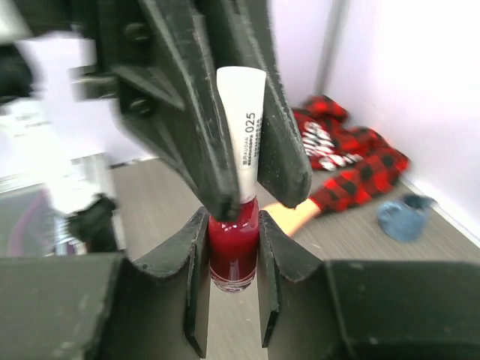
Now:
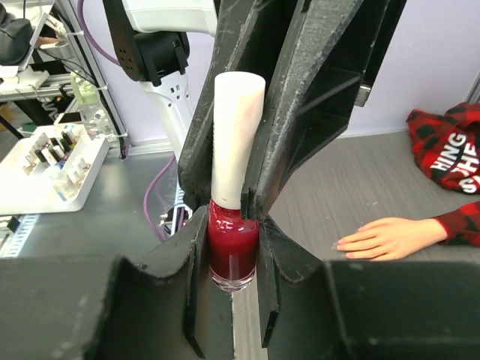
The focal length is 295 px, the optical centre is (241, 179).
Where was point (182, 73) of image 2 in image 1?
[33, 99]
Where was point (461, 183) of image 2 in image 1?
[320, 161]
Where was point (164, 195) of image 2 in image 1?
[44, 233]
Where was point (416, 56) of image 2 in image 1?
hidden
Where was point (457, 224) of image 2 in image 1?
[324, 198]
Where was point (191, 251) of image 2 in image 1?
on the gripper
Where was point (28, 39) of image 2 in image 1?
out of view
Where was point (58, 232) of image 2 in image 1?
out of view
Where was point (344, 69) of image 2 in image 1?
moved
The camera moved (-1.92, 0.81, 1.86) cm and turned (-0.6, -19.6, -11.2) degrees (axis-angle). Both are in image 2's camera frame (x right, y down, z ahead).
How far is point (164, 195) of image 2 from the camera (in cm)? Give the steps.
Match in image 1: (44, 233)
Lens distortion: small
Without the rotation = (44, 233) rotated by (0.6, 19.6, 11.2) degrees = (161, 198)
Shift in x = 161 - 164 = -3 px, too small to triangulate
Estimated depth: about 72.5 cm
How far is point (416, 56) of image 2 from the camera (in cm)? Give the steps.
Match in image 1: hidden, so can't triangulate
Estimated depth: about 74.4 cm
